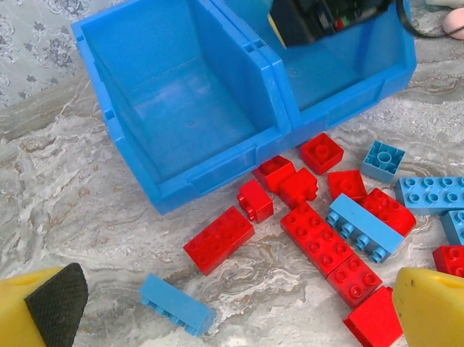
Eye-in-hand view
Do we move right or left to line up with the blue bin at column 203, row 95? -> It's left for the blue bin at column 203, row 95.
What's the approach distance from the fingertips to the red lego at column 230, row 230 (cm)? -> About 17.8 centimetres, forward only.
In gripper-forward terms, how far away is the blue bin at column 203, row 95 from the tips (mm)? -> 356 millimetres along the approach axis.
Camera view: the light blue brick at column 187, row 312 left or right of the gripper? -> Left, judging by the image.
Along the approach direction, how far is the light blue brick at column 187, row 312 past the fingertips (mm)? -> 113 millimetres from the fingertips.
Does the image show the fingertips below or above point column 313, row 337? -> The fingertips appear above point column 313, row 337 in the image.
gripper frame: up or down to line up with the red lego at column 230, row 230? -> It's down.
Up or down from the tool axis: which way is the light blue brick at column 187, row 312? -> The gripper should go down.
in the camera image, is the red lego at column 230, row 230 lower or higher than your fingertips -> The red lego at column 230, row 230 is higher in the camera image.
